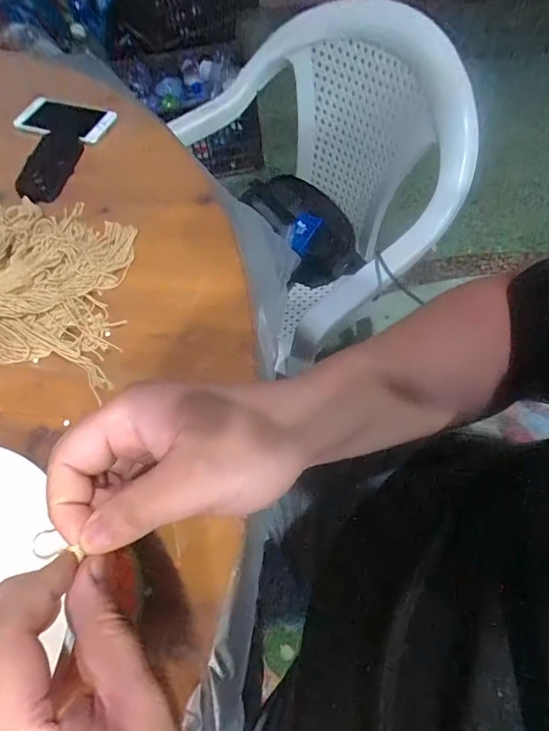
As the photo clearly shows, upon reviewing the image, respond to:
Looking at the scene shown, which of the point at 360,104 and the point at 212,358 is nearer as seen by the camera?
the point at 212,358

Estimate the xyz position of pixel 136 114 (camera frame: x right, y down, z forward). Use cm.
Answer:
(-18.0, -32.7, 56.7)

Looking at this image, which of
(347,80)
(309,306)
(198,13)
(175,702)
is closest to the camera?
(175,702)

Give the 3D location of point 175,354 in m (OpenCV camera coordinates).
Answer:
(-0.094, -0.010, 0.413)

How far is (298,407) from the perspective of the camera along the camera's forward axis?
220 millimetres

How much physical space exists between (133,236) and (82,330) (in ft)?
0.405

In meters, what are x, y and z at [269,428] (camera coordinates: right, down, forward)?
(-0.002, 0.030, 0.202)

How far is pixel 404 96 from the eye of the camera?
672 mm

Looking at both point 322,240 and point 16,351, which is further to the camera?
point 322,240

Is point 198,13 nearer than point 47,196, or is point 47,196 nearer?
point 47,196

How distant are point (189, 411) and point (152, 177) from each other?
0.440m

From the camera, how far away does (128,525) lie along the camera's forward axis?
0.186 meters

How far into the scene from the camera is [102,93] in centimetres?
57.2

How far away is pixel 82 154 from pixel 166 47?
1.057 meters

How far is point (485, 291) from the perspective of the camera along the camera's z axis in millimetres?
365

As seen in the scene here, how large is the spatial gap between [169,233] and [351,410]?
336mm

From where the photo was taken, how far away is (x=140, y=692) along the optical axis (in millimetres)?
163

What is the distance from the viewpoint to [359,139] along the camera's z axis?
0.791 meters

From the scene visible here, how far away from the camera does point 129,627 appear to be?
0.592 feet

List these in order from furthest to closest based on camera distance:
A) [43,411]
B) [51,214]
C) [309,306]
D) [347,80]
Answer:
[309,306]
[347,80]
[51,214]
[43,411]

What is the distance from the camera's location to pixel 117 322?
42.8cm

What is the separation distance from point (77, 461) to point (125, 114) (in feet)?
1.745

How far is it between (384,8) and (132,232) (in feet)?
1.562
